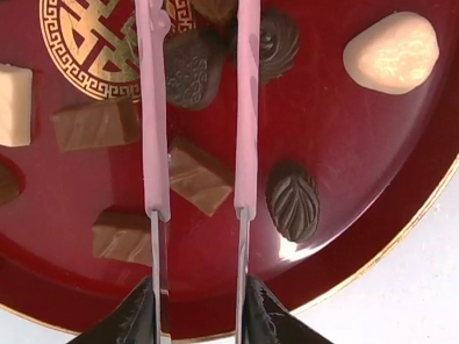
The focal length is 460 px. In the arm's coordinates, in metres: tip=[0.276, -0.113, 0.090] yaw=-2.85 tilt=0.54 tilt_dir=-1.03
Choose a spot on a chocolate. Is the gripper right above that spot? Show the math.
Chocolate: at (199, 177)
Going straight down, the gripper lands at: (227, 210)
Offset right in the picture ≈ -0.011 m
Offset up in the picture ≈ 0.020 m
Picture right, in the arm's axes = (cos(yaw), sin(yaw)) = (cos(-2.85), sin(-2.85)) = (-0.958, -0.287)
Picture up, in the arm's axes = (-sin(yaw), cos(yaw)) = (0.287, -0.958)
Move = offset right × picture right + offset up × picture up = -0.011 × (-0.958, -0.287) + 0.020 × (0.287, -0.958) = (0.016, -0.016) m
Goal = tip + move = (0.276, -0.113) + (0.016, -0.016) = (0.292, -0.129) m
Distance to move = √(0.016² + (-0.016)²) = 0.023 m
Lined up (within 0.02 m)? 0.023 ≥ 0.02, so no
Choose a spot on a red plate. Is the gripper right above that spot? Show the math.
Red plate: at (370, 145)
Going straight down, the gripper lands at: (227, 210)
Offset right in the picture ≈ 0.063 m
Offset up in the picture ≈ 0.032 m
Picture right, in the arm's axes = (cos(yaw), sin(yaw)) = (cos(-2.85), sin(-2.85)) = (-0.958, -0.287)
Picture up, in the arm's axes = (-sin(yaw), cos(yaw)) = (0.287, -0.958)
Move = offset right × picture right + offset up × picture up = 0.063 × (-0.958, -0.287) + 0.032 × (0.287, -0.958) = (-0.051, -0.049) m
Goal = tip + move = (0.276, -0.113) + (-0.051, -0.049) = (0.225, -0.162) m
Distance to move = √((-0.051)² + (-0.049)²) = 0.071 m
Lined up (within 0.02 m)? 0.071 ≥ 0.02, so no
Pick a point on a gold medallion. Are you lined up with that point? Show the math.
Gold medallion: at (88, 20)
Going straight down, the gripper lands at: (227, 210)
Offset right in the picture ≈ -0.061 m
Offset up in the picture ≈ 0.085 m
Picture right, in the arm's axes = (cos(yaw), sin(yaw)) = (cos(-2.85), sin(-2.85)) = (-0.958, -0.287)
Picture up, in the arm's axes = (-sin(yaw), cos(yaw)) = (0.287, -0.958)
Move = offset right × picture right + offset up × picture up = -0.061 × (-0.958, -0.287) + 0.085 × (0.287, -0.958) = (0.083, -0.064) m
Goal = tip + move = (0.276, -0.113) + (0.083, -0.064) = (0.359, -0.177) m
Distance to move = √(0.083² + (-0.064)²) = 0.105 m
Lined up (within 0.02 m)? 0.105 ≥ 0.02, so no
